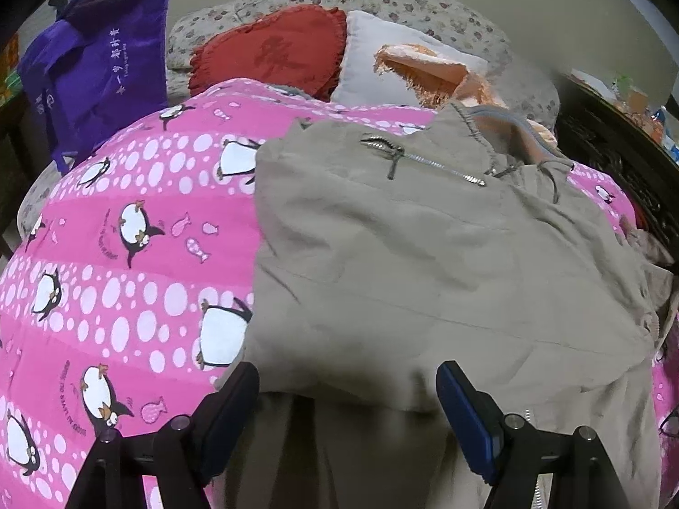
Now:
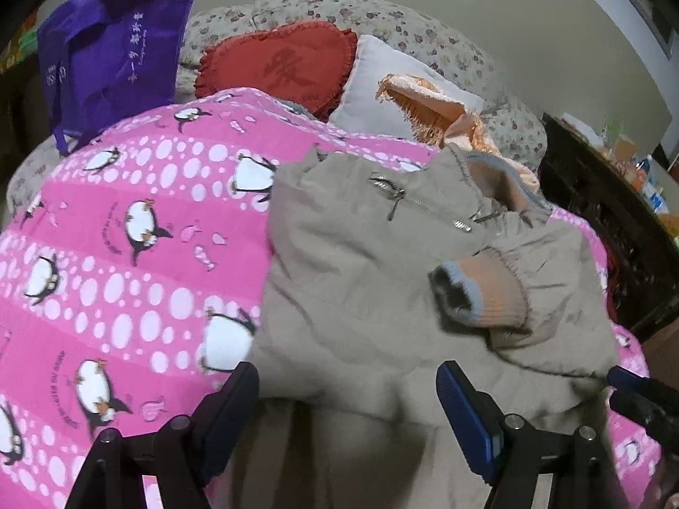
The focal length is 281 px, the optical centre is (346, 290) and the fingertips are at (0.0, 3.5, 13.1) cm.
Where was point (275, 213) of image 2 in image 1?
[258, 191]
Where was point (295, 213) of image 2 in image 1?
[278, 188]
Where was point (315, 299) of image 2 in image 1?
[306, 280]
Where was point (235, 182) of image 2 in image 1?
[220, 168]
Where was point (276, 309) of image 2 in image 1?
[266, 294]
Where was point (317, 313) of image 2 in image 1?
[309, 294]
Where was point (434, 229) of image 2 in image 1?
[443, 186]
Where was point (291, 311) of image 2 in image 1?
[282, 295]
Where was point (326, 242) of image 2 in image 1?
[315, 214]
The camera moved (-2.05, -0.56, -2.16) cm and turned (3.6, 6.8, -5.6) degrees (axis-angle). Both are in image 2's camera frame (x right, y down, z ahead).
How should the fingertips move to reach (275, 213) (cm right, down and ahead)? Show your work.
In image 1: (258, 191)
Lens distortion: small
Corrected for the turn = (258, 191) rotated by (-3.6, -6.8, 5.6) degrees = (232, 197)
Disparity in x = 232 − 275 = -43 px
Pixels from centre = 232 − 346 = -114 px
Depth = (focal length × move right − pixels from centre × move ahead) ÷ disparity = (281 × (-2.05) − (-114) × (-2.16)) ÷ (-43) = (-576.05 − 246.24) ÷ (-43) = -822.29 ÷ (-43) = 19.1 cm
Right of the camera ≈ -5.1 cm
Down from the camera ≈ -5.5 cm
Offset = (right, down, depth) − fingertips = (-5.1, -5.5, 19.1) − (0.0, 3.5, 13.1) = (-5.1, -9.0, 6.0) cm
Between the fingers? no
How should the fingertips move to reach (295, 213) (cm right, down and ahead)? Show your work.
In image 1: (278, 188)
Lens distortion: small
Corrected for the turn = (278, 188) rotated by (-3.6, -6.8, 5.6) degrees = (253, 197)
Disparity in x = 253 − 295 = -42 px
Pixels from centre = 253 − 346 = -93 px
Depth = (focal length × move right − pixels from centre × move ahead) ÷ disparity = (281 × (-2.05) − (-93) × (-2.16)) ÷ (-42) = (-576.05 − 200.88) ÷ (-42) = -776.93 ÷ (-42) = 18.5 cm
Right of the camera ≈ -3.5 cm
Down from the camera ≈ -5.3 cm
Offset = (right, down, depth) − fingertips = (-3.5, -5.3, 18.5) − (0.0, 3.5, 13.1) = (-3.5, -8.8, 5.4) cm
Between the fingers? no
